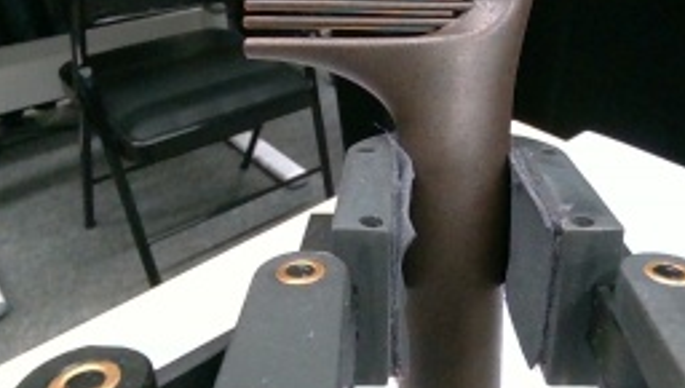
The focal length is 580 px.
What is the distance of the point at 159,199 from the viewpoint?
160.4 centimetres

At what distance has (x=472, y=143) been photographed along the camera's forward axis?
3.73 inches

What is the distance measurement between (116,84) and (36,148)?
875mm

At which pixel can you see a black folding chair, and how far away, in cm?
[180,92], 113.2 cm

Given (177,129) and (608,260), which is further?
(177,129)

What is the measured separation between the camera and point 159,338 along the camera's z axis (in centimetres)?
36.9

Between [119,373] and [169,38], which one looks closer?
[119,373]

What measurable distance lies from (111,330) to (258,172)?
4.394 ft

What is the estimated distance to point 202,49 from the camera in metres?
1.31

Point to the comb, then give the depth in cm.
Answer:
[456,132], 9.4 cm

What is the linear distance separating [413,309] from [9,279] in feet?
4.94

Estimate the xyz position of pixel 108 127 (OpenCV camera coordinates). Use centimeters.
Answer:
(-40.5, -11.8, 107.2)

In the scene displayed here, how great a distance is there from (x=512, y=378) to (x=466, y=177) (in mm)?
247

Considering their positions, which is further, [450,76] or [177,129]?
[177,129]

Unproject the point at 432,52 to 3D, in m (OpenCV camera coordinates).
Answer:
(0.015, -0.023, 0.092)

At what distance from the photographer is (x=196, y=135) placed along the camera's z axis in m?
1.09

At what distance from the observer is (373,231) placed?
7.8cm

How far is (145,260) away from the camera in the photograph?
1.19 meters

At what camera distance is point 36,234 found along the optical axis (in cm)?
152.3
